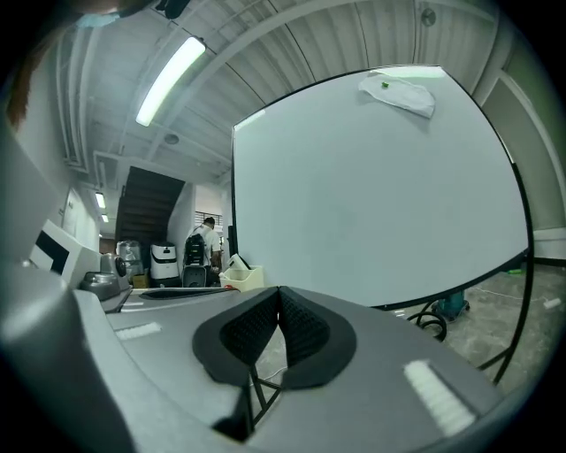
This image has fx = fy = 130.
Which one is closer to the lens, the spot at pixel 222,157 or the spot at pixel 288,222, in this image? the spot at pixel 288,222
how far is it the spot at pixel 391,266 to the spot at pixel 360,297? about 0.10 m
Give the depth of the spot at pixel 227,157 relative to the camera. about 2.16 m
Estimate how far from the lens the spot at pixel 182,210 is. about 2.39 m
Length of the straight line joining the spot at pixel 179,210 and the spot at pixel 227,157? about 1.53 m
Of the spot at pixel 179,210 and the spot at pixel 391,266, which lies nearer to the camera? the spot at pixel 391,266
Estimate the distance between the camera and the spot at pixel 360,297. about 0.27 m
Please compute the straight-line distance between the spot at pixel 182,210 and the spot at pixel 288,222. about 2.90 m
